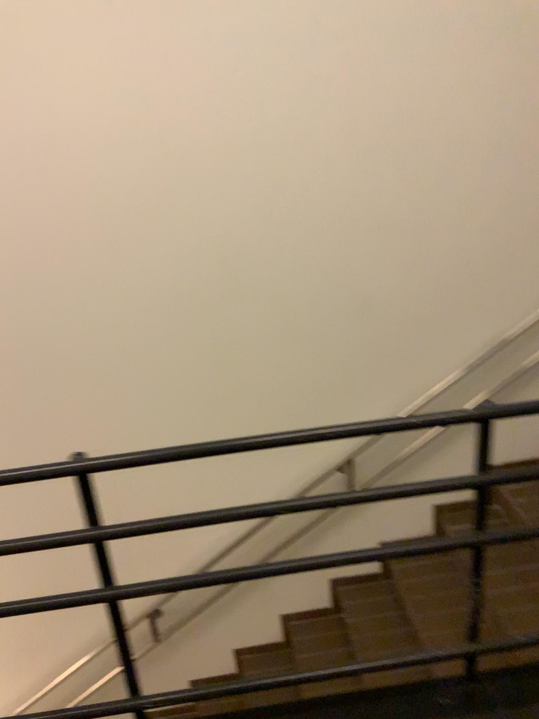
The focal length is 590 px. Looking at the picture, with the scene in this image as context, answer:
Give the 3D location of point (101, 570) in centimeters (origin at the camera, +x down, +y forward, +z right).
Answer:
(53, 145, -41)

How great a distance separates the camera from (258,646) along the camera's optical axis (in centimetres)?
319

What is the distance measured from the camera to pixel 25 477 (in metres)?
1.33

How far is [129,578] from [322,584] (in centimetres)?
99

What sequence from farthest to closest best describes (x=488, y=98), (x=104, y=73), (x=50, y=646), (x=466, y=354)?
(x=50, y=646) > (x=466, y=354) > (x=488, y=98) > (x=104, y=73)

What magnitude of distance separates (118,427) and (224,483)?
1.83 feet

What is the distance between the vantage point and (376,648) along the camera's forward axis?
2.73 metres

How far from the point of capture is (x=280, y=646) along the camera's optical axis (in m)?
3.15

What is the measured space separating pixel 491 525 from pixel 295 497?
854mm

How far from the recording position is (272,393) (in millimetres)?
2660

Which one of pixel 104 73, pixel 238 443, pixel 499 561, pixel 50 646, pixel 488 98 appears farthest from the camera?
pixel 50 646

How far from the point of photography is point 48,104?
2.11 metres

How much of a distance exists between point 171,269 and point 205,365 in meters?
0.44

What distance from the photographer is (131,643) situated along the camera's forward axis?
3125 mm

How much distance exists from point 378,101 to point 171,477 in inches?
72.6

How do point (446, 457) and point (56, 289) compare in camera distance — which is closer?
point (56, 289)

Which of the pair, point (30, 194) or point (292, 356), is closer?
point (30, 194)

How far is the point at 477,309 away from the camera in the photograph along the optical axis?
263 cm

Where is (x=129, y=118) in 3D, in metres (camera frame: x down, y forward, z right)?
(-0.85, 2.15, -0.50)

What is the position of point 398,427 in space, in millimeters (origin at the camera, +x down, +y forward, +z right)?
(168, 1324, 290)

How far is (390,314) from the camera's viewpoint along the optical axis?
258 cm

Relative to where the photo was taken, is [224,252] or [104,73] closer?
[104,73]

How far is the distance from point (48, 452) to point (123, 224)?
108cm
